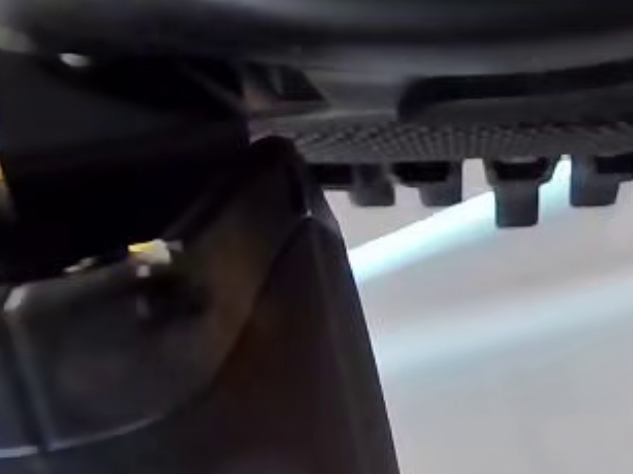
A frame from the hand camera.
The estimated depth of the point at (273, 145) from the camera is 7.8 centimeters.
The estimated depth of the point at (326, 60) from the camera is 7.0 centimeters.
When the point at (491, 19) and the point at (565, 149) are compared by camera distance, the farther is the point at (565, 149).
Measured from the camera, the point at (64, 9) is 7.0 centimeters away.
The camera is separated from the point at (236, 312) by 6.5 centimeters.
The distance separating the point at (285, 81) and the point at (326, 60) is roughly 0.8 centimeters.
